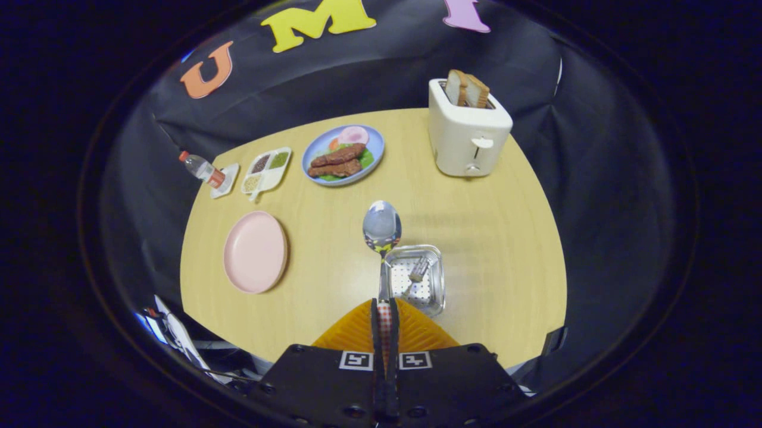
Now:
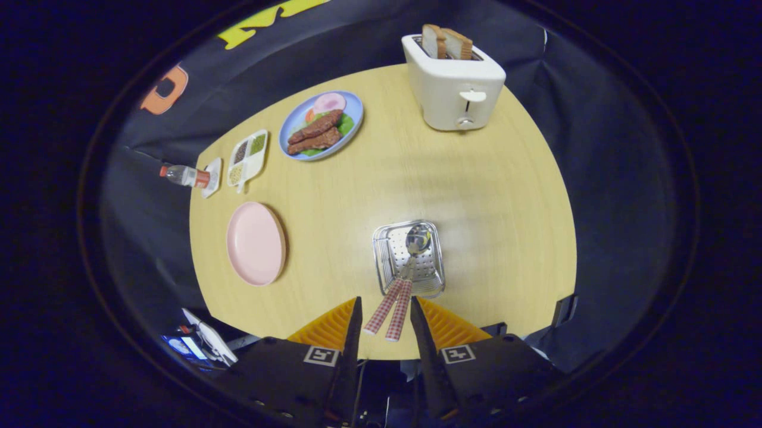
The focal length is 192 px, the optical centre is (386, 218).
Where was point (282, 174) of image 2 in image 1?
[297, 193]
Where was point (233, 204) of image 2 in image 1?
[241, 211]
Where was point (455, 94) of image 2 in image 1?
[467, 140]
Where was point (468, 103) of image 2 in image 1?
[477, 150]
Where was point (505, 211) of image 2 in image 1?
[500, 250]
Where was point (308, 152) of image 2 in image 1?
[327, 177]
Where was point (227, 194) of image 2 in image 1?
[237, 200]
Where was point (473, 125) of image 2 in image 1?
[479, 172]
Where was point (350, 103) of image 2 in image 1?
[373, 139]
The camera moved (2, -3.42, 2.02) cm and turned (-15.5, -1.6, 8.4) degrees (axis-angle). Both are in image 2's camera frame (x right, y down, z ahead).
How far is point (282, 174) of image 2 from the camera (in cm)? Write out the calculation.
Match in image 1: (297, 193)
Lens distortion: too large to triangulate
Depth by eye ≈ 38.6 cm
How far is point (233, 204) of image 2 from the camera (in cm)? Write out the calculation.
Match in image 1: (241, 211)
Lens distortion: too large to triangulate
Depth by eye ≈ 40.8 cm
